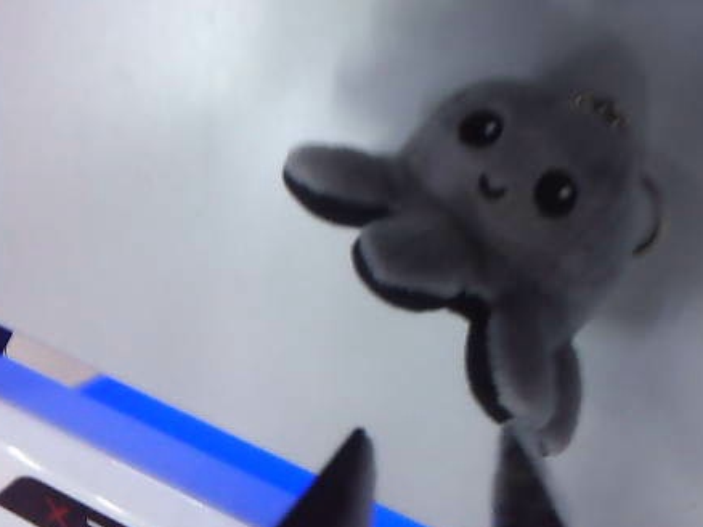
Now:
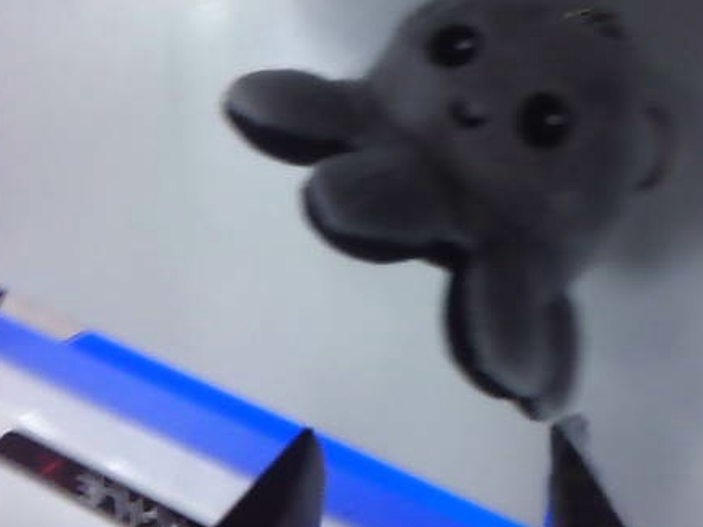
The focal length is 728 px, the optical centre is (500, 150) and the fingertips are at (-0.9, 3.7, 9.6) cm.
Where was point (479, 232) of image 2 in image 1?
[498, 286]
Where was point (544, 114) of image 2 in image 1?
[557, 188]
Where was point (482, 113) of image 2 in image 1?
[504, 186]
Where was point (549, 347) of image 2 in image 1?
[555, 388]
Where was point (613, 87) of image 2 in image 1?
[615, 167]
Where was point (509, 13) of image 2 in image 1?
[527, 102]
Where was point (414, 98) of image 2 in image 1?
[447, 172]
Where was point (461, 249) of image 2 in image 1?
[484, 302]
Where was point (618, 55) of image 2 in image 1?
[619, 140]
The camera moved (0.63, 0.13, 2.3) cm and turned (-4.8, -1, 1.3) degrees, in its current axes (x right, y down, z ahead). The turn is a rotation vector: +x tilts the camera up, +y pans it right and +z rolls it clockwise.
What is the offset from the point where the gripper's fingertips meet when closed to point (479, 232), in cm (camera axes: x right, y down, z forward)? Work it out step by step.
Match in image 1: (498, 286)
Lens distortion: small
Corrected for the turn = (498, 286) rotated by (4.8, 1, -1.3) degrees = (513, 224)
Parallax in x = 513 - 479 = 34 px
Pixels from centre = 513 - 500 = 13 px
Depth = (focal length * move right - pixels from centre * move ahead) / parallax = (728 * 0.63 - 13 * 2.3) / 34 = (458.64 - 29.9) / 34 = 428.74 / 34 = 12.6 cm
Right of the camera = (x - centre x) * depth / focal length = (479 - 500) * 12.6 / 728 = -0.4 cm
Down from the camera = (y - centre y) * depth / focal length = (232 - 150) * 12.6 / 728 = 1.4 cm
Offset = (right, down, depth) - fingertips = (-0.4, 1.4, 12.6) - (-0.9, 3.7, 9.6) = (0.5, -2.3, 3.0) cm
Would the fingertips close on that exact spot? no
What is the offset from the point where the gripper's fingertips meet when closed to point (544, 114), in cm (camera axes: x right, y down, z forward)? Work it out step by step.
Match in image 1: (557, 188)
Lens distortion: small
Corrected for the turn = (557, 188) rotated by (4.8, 1, -1.3) degrees = (570, 126)
Parallax in x = 570 - 544 = 26 px
Pixels from centre = 570 - 500 = 70 px
Depth = (focal length * move right - pixels from centre * move ahead) / parallax = (728 * 0.63 - 70 * 2.3) / 26 = (458.64 - 161) / 26 = 297.64 / 26 = 11.4 cm
Right of the camera = (x - centre x) * depth / focal length = (544 - 500) * 11.4 / 728 = 0.7 cm
Down from the camera = (y - centre y) * depth / focal length = (114 - 150) * 11.4 / 728 = -0.6 cm
Offset = (right, down, depth) - fingertips = (0.7, -0.6, 11.4) - (-0.9, 3.7, 9.6) = (1.6, -4.3, 1.8) cm
Would the fingertips close on that exact spot? no
